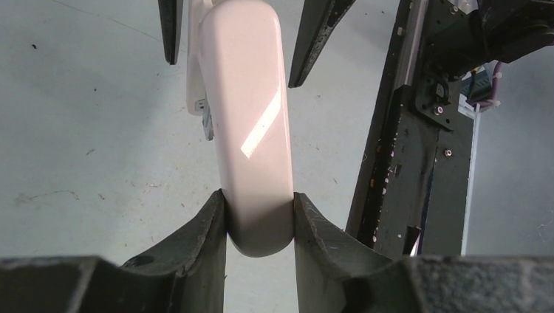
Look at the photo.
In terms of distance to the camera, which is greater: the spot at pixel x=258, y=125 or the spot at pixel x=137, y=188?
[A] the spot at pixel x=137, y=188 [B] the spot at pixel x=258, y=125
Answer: [A] the spot at pixel x=137, y=188
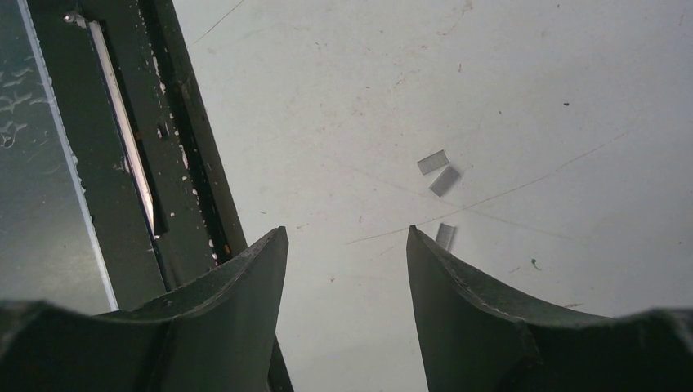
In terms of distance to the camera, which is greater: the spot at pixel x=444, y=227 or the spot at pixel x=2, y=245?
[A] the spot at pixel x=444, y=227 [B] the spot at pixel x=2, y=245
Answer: [B] the spot at pixel x=2, y=245
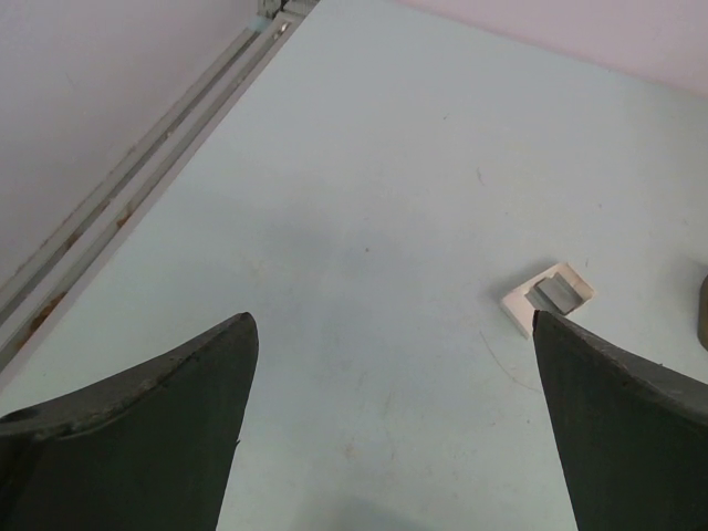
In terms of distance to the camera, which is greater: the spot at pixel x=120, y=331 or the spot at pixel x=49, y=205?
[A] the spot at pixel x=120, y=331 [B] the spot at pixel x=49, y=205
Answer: [B] the spot at pixel x=49, y=205
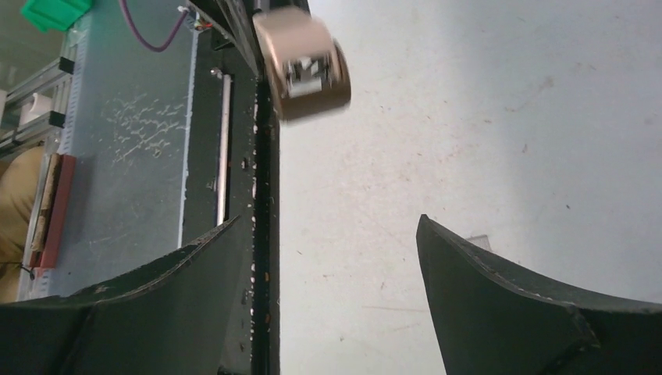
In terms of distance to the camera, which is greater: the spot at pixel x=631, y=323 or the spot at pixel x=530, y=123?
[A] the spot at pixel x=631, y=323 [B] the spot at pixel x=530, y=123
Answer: [B] the spot at pixel x=530, y=123
